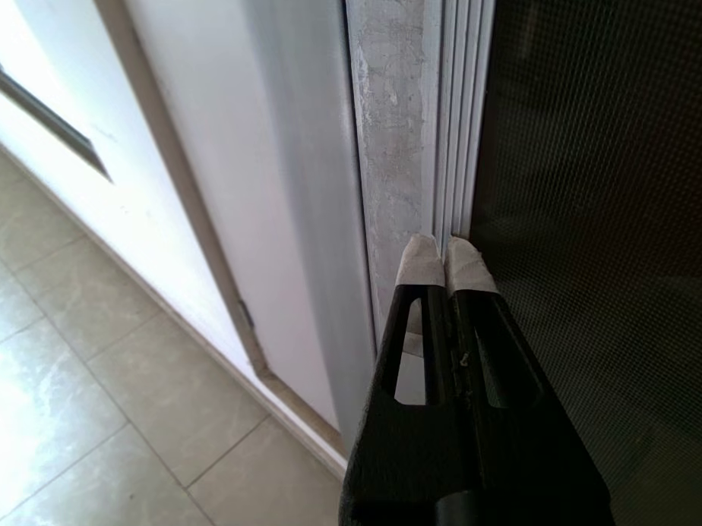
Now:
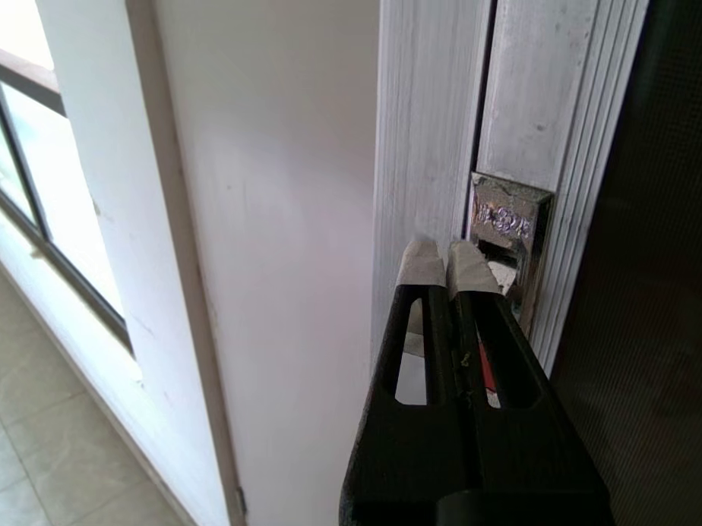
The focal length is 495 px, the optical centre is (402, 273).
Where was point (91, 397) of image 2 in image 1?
[93, 240]
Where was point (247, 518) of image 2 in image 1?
[255, 331]
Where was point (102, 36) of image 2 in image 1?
out of view
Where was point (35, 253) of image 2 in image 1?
out of view
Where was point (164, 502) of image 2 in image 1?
[180, 330]
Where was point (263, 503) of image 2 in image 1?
[265, 314]
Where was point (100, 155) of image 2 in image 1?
out of view
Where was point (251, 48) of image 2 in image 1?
out of view
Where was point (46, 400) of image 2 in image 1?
[49, 246]
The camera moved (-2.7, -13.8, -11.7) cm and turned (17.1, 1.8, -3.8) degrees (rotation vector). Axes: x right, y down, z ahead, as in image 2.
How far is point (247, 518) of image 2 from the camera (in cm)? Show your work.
In image 1: (255, 331)
Lens distortion: small
Without the rotation = (255, 331) rotated by (-17.1, -1.8, 3.8) degrees = (216, 481)
Shift in y = 481 - 518 = -37 px
Pixels from centre = 481 - 273 = 208 px
Depth = (focal length × move down - pixels from centre × move ahead) / shift = (495 × (-13.8) - 208 × (-11.7)) / (-37) = (-6831 - (-2433.6)) / (-37) = -4397.4 / (-37) = 118.8 cm
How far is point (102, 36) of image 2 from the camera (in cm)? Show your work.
In image 1: out of view, so can't triangulate
Depth by eye ≈ 70.0 cm
